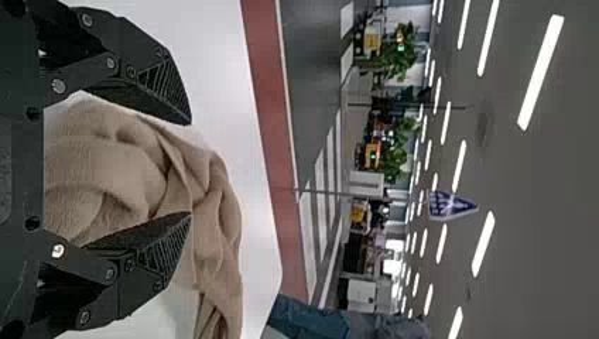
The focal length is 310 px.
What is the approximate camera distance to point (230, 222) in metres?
0.458

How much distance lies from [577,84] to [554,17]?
0.933 metres

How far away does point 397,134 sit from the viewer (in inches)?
492.15

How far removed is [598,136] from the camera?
2.458 metres

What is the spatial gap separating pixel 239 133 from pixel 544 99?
3.987 m

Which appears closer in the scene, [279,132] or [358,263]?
[279,132]

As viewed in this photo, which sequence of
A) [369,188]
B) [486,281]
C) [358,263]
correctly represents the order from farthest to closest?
1. [358,263]
2. [369,188]
3. [486,281]

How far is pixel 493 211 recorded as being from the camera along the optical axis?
460.3cm

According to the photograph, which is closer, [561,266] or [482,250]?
[561,266]

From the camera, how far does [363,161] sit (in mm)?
9463

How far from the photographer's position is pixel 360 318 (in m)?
2.379

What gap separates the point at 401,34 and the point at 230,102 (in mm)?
9876

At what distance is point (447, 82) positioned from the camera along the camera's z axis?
869.2 cm

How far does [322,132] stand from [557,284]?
3600 millimetres

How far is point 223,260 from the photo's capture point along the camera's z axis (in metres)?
0.441

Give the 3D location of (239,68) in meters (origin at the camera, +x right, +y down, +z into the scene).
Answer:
(-0.104, -0.173, 0.529)

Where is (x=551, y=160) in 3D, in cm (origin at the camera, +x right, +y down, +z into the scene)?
(258.3, -8.1, 310.4)

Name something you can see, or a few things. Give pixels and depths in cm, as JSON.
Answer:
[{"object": "ceiling lights", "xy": [541, 69], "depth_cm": 335.0}, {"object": "triangular sign", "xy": [451, 205], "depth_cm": 318.1}]
